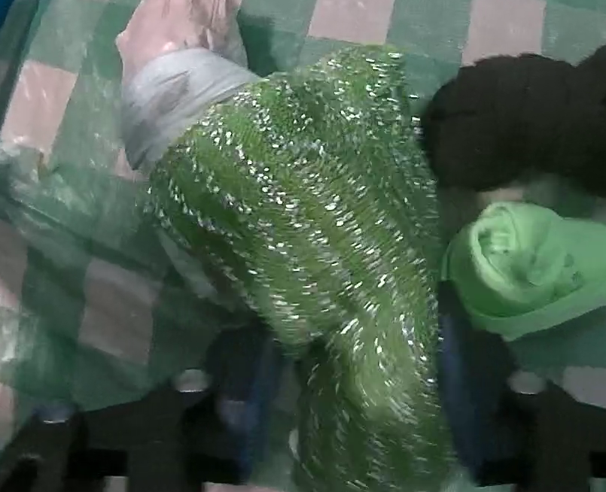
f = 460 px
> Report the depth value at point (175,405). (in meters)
The depth is 0.078 metres.
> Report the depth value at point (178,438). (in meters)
The depth is 0.071 metres.
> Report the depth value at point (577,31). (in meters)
The depth is 0.144 metres.
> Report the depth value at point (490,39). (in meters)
The depth is 0.152 metres.
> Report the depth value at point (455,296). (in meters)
The depth is 0.110 metres.
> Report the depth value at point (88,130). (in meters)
The depth is 0.170 metres.
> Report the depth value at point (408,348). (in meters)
I'd estimate 0.103 metres.
